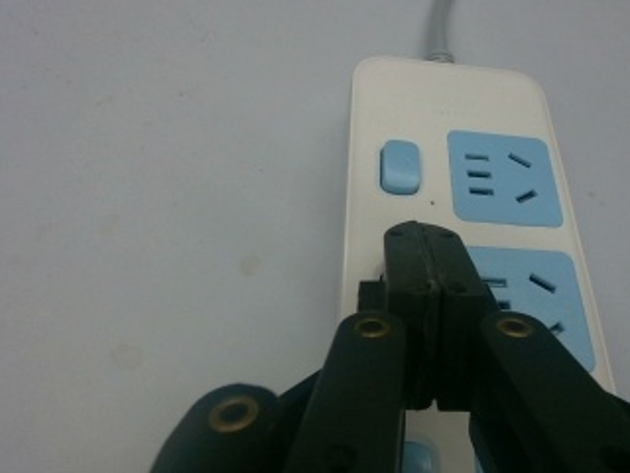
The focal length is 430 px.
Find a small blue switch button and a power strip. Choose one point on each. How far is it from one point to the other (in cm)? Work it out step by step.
Small blue switch button: pixel (398, 152), depth ≈ 13.0 cm
Power strip: pixel (457, 162), depth ≈ 13.4 cm
Gap in the image plane ≈ 1.9 cm
Depth gap = 13.4 − 13.0 = 0.4 cm
Distance = √(gap in the image plane² + depth gap²) = √(1.9² + 0.4²) = 1.9 cm
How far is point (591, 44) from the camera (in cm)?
22.4
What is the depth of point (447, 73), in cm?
15.4
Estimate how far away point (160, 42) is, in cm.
18.2
